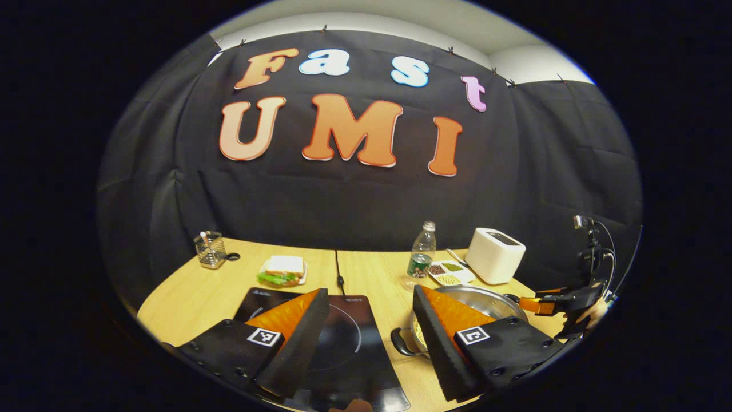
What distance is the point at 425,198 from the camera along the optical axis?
686 millimetres

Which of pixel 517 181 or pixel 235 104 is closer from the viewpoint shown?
pixel 235 104

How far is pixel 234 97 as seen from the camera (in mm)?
493

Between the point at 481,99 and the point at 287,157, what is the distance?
2.992ft

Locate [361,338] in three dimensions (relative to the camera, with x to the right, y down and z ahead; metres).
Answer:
(-0.006, 0.264, 0.245)

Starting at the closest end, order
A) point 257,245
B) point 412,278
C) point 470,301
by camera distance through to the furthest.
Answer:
1. point 470,301
2. point 412,278
3. point 257,245

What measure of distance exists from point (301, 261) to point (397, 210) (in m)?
0.408

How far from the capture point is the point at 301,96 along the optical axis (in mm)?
543

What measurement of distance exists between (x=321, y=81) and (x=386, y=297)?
33.47 inches

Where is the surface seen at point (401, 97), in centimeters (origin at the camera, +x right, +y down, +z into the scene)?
(14.1, -47.9, 57.8)

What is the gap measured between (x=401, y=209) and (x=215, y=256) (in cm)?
67.7

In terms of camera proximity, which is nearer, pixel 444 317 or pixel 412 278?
pixel 444 317

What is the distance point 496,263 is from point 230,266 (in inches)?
32.29

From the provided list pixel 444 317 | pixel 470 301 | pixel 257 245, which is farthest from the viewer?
pixel 257 245

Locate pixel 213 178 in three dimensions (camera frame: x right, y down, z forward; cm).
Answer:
(-64.4, -13.6, 56.9)

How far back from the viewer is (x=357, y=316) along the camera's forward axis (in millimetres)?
310

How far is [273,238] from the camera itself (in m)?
0.677

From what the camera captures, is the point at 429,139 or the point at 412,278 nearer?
the point at 412,278

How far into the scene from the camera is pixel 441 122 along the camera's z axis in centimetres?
61.0

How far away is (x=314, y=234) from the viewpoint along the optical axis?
69.5 cm

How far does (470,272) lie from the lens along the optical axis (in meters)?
0.527

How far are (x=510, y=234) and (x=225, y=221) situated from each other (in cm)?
133.5

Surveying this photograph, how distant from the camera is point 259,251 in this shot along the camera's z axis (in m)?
0.562
